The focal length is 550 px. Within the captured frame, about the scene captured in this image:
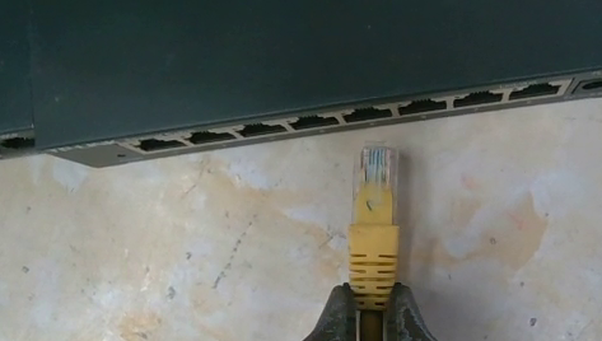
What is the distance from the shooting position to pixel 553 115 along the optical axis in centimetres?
14.6

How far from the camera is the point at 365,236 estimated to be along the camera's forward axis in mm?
138

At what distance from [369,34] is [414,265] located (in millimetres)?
62

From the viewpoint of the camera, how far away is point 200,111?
0.147m

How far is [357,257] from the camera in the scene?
0.138 m

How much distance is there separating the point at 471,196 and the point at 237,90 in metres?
0.068

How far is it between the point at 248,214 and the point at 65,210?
0.192ft

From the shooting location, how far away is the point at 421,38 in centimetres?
13.4

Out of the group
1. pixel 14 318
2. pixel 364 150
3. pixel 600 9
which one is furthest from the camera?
pixel 14 318

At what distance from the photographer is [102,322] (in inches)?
6.74

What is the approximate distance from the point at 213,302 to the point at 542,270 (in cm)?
9.4

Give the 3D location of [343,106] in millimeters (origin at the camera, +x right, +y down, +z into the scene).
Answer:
(11, -16, 138)

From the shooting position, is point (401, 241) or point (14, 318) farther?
point (14, 318)

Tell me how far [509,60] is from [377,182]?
0.045 meters

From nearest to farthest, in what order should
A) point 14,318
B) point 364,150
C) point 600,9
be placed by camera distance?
1. point 600,9
2. point 364,150
3. point 14,318

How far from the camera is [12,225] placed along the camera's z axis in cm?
18.5

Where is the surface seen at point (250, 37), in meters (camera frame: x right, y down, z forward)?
(-0.012, -0.033, 0.147)

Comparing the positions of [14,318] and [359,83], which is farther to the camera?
[14,318]

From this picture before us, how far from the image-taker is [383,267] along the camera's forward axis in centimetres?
13.6

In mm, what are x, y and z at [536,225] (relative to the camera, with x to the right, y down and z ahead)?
(64, 15, 142)

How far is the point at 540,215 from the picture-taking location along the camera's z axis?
14.2 centimetres

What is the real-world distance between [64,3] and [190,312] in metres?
0.091
